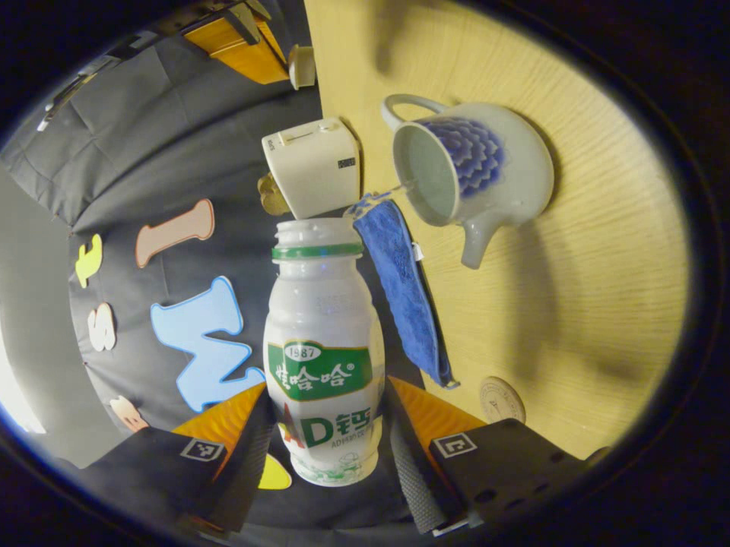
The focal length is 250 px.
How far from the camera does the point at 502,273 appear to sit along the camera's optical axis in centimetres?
19.8

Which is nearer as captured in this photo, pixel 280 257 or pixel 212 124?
pixel 280 257

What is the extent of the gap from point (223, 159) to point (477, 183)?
28.47 inches

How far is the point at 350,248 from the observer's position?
101 mm

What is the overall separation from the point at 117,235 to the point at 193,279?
1.503 ft

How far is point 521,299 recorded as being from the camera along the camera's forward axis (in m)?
0.178

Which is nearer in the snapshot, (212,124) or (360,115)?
(360,115)

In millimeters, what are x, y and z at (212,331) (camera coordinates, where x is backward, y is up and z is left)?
(-486, -161, 361)

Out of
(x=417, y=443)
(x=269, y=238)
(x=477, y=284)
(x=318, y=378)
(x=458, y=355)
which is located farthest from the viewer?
(x=269, y=238)

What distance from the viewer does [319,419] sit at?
0.300 ft

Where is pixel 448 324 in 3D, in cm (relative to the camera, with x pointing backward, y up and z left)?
(-32.9, -8.2, -12.2)

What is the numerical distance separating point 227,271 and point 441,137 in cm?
56.6

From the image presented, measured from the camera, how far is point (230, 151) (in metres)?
0.549

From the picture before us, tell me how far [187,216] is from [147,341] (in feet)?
1.458

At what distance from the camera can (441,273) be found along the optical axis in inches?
12.36

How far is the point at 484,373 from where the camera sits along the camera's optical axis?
251mm

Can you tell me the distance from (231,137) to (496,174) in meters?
0.774

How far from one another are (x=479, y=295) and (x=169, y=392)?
0.799 metres

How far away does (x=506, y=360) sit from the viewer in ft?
0.685

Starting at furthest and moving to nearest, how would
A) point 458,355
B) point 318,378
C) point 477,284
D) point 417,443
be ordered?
point 458,355 → point 477,284 → point 318,378 → point 417,443

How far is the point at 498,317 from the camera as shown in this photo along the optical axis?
21.6cm

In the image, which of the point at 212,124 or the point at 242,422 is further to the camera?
the point at 212,124

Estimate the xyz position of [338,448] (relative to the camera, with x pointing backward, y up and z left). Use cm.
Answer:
(-9.7, -10.6, 0.9)
